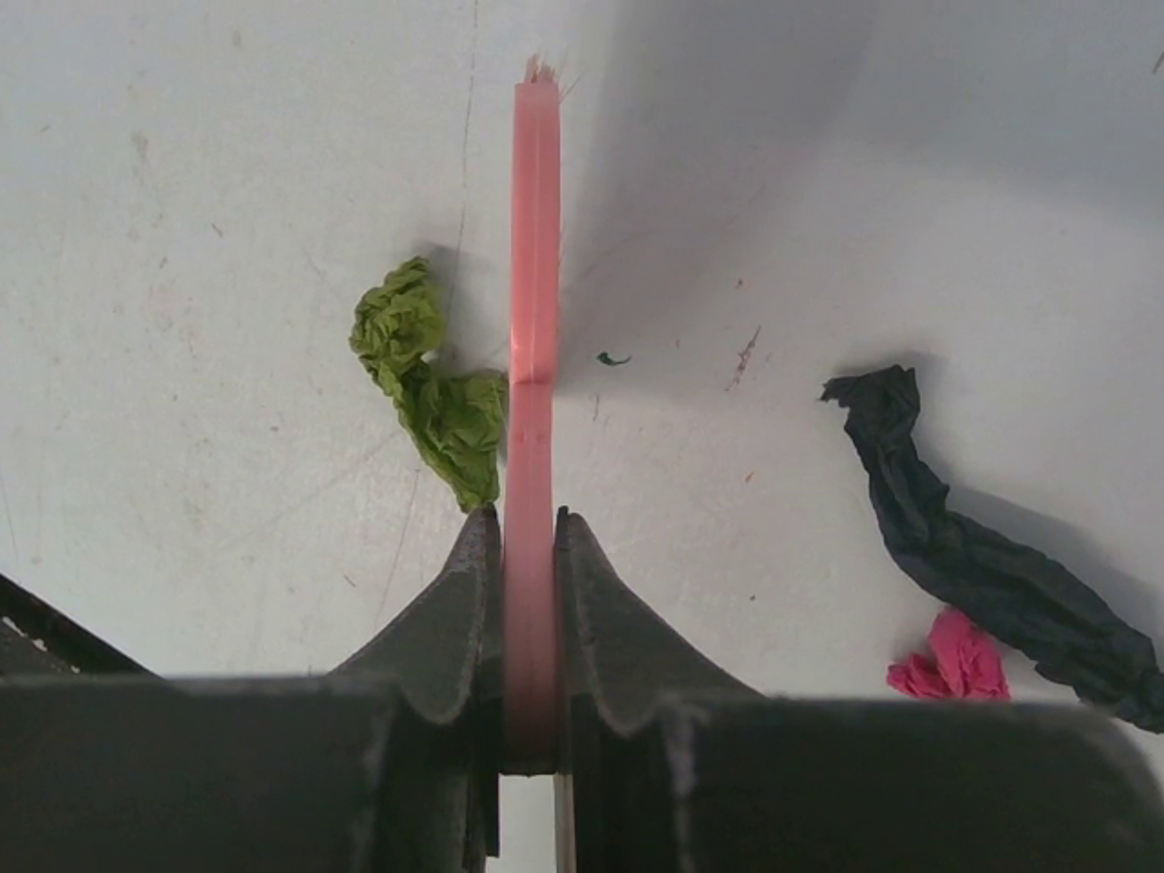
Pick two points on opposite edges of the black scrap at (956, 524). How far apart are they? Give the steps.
True size: about 13.2 cm
Endpoints: (829, 381), (1133, 724)
Size in the image = sqrt((1133 - 829)^2 + (724 - 381)^2) = 458 px
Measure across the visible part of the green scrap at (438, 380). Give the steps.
True size: about 7.8 cm
Endpoints: (377, 288), (495, 465)
Size in the image = sqrt((495 - 377)^2 + (465 - 288)^2) = 213 px
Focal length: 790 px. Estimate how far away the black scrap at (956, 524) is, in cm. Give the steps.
Distance from the camera = focal length * true size / size in the image = 790 * 13.2 / 458 = 22.8 cm
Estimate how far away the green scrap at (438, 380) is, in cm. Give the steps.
Distance from the camera = focal length * true size / size in the image = 790 * 7.8 / 213 = 28.9 cm
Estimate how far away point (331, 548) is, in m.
0.352
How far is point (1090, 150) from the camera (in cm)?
21.2
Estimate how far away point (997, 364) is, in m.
0.232
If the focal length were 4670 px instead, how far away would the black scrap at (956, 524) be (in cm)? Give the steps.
Distance from the camera = focal length * true size / size in the image = 4670 * 13.2 / 458 = 134.6 cm
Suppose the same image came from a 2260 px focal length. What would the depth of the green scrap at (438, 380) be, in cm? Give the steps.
Distance from the camera = focal length * true size / size in the image = 2260 * 7.8 / 213 = 82.8 cm
